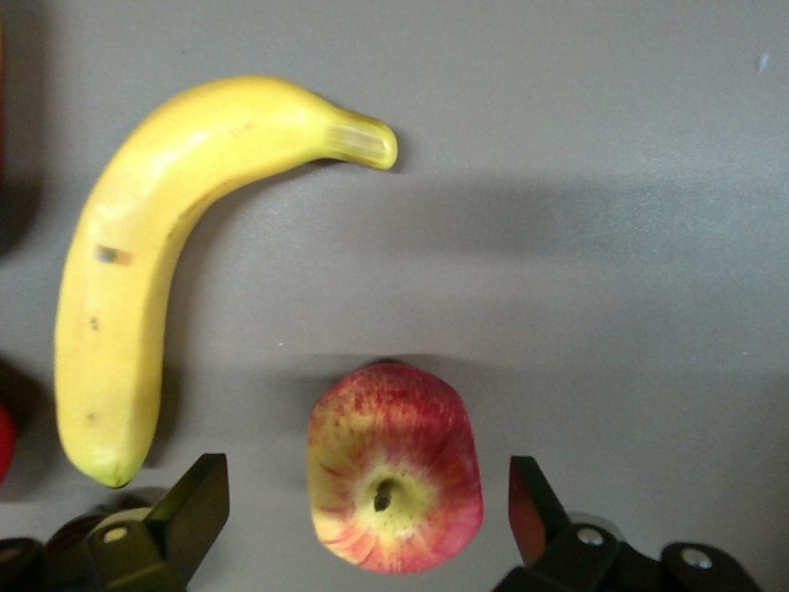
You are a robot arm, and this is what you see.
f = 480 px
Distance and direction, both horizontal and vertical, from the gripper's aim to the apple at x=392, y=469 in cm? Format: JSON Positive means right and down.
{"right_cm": 0.8, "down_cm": -0.7}
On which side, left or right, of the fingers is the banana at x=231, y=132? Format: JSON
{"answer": "left"}
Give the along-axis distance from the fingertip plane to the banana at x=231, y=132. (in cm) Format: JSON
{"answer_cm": 1.1}
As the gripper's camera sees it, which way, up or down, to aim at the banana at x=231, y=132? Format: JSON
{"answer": "up"}
